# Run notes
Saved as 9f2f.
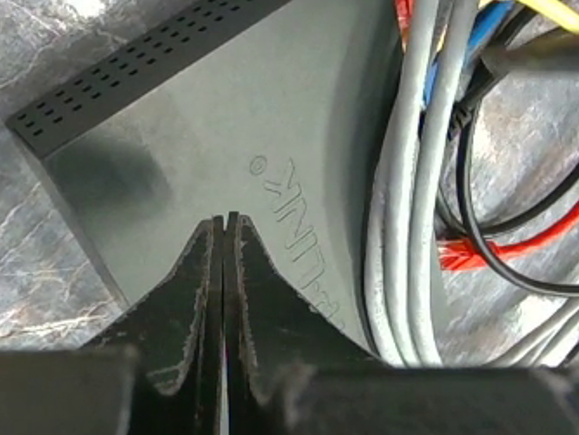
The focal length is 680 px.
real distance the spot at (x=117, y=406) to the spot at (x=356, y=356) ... 5 centimeters
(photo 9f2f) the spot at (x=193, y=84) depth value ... 15 centimeters
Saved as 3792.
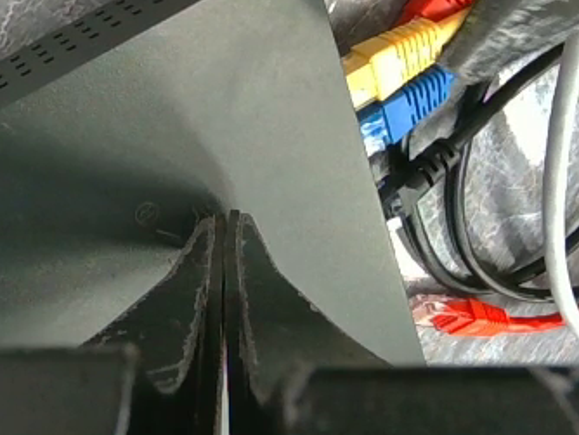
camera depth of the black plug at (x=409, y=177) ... 20 centimeters
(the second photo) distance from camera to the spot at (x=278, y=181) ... 16 centimeters
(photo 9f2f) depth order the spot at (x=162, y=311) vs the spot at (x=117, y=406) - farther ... the spot at (x=162, y=311)
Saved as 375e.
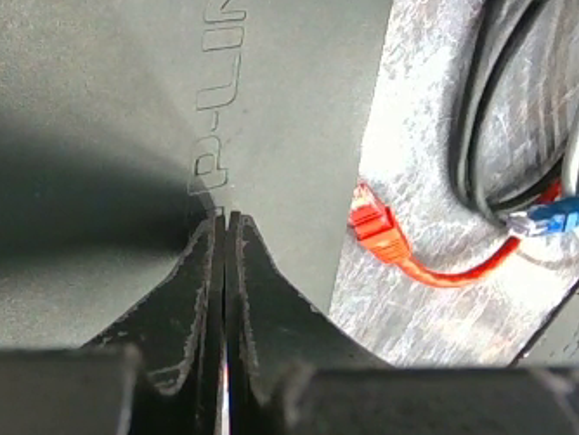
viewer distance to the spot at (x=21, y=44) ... 10 centimeters
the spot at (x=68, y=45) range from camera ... 11 centimeters
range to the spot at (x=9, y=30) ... 10 centimeters
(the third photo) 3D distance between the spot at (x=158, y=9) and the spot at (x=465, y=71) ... 15 centimeters
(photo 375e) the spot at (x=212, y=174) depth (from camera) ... 14 centimeters
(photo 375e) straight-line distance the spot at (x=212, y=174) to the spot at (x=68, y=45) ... 5 centimeters
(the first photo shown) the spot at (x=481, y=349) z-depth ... 37 centimeters
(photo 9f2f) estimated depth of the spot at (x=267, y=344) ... 8 centimeters
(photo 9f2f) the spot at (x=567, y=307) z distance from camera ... 41 centimeters
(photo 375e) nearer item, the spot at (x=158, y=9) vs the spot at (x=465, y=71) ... the spot at (x=158, y=9)
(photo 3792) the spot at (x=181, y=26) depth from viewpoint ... 13 centimeters
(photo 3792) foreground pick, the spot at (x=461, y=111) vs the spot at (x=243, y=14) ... the spot at (x=243, y=14)
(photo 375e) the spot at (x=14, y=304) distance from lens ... 12 centimeters
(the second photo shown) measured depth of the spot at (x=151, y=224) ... 14 centimeters
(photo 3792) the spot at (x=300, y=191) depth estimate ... 16 centimeters
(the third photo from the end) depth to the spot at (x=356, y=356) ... 8 centimeters
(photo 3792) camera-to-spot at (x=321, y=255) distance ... 17 centimeters
